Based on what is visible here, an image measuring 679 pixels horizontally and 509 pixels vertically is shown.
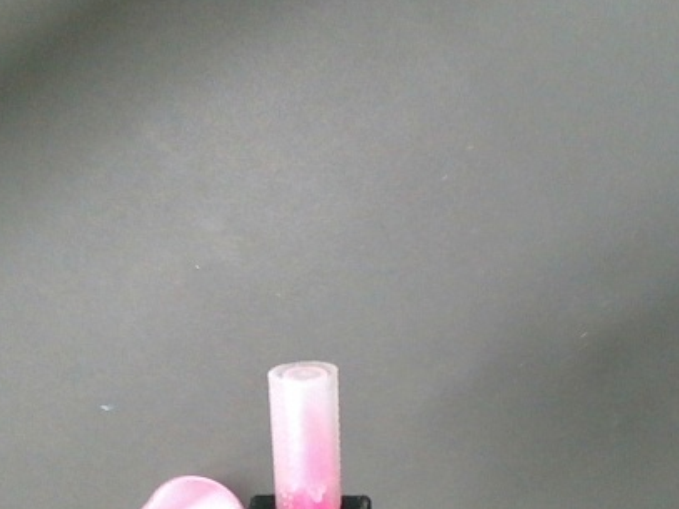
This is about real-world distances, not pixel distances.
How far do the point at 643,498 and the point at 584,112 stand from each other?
295mm

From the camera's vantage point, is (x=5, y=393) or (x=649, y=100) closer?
(x=649, y=100)

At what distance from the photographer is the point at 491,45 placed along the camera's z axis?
1.546 feet

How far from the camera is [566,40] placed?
46.6cm

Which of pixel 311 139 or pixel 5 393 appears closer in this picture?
pixel 311 139

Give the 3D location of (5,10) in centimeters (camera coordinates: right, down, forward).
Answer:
(-24.8, -18.0, 50.1)

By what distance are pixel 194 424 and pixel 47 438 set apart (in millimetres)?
124

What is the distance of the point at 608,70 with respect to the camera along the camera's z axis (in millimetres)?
465

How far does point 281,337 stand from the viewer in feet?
1.628

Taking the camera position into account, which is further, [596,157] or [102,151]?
[102,151]

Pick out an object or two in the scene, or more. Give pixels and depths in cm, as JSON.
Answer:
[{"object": "pink marker", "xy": [302, 486], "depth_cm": 13.5}]

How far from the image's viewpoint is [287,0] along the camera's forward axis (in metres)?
0.482

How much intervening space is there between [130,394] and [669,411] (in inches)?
16.44

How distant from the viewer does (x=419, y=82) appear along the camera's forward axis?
18.78 inches

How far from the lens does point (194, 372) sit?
1.653ft

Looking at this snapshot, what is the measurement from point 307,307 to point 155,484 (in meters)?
0.193

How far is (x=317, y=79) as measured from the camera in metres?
0.483

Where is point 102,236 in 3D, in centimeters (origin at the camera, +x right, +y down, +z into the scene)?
(-18.2, -1.3, 50.4)
